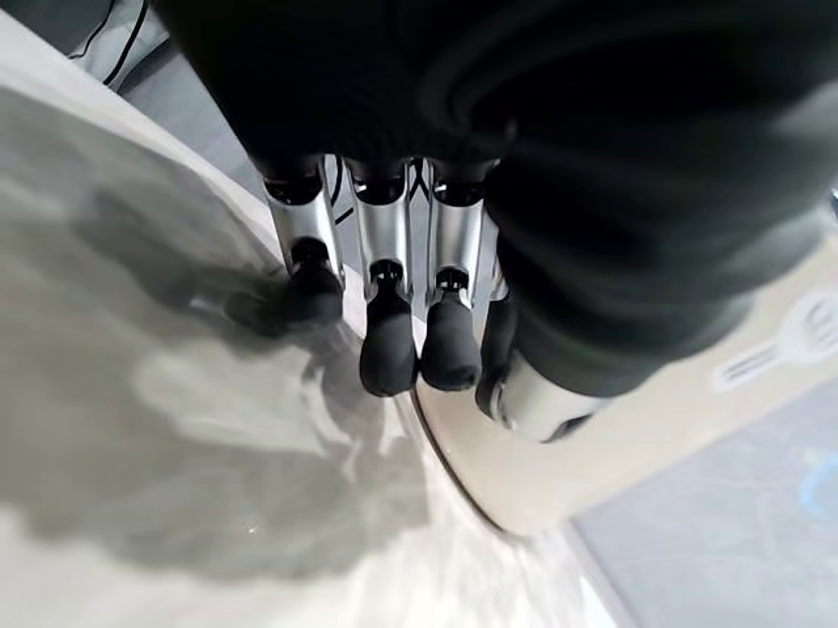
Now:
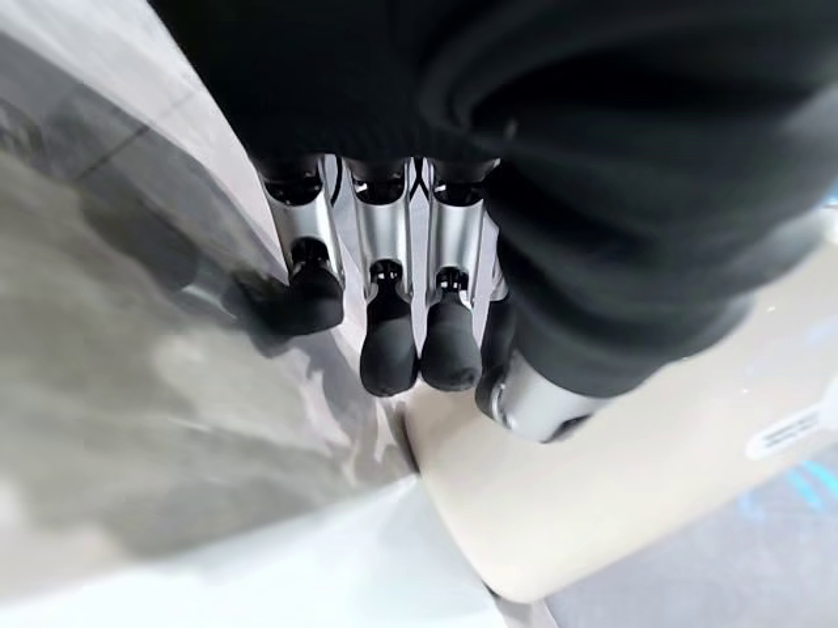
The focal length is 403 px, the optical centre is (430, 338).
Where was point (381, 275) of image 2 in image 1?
on the gripper
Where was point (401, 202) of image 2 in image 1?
on the gripper
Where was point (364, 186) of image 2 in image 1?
on the gripper
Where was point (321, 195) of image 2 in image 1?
on the gripper
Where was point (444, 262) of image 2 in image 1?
on the gripper
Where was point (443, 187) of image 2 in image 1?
on the gripper
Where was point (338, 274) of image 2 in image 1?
on the gripper
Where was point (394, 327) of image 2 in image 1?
on the gripper
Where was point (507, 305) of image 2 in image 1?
on the gripper
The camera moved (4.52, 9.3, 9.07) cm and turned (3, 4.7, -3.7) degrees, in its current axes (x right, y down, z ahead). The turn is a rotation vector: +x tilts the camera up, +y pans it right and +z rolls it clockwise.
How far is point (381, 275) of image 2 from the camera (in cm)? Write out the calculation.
In image 1: it moves with the camera, so can't triangulate
Estimated depth ≈ 13.3 cm
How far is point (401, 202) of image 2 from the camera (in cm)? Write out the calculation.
In image 1: it moves with the camera, so can't triangulate
Estimated depth ≈ 11.9 cm
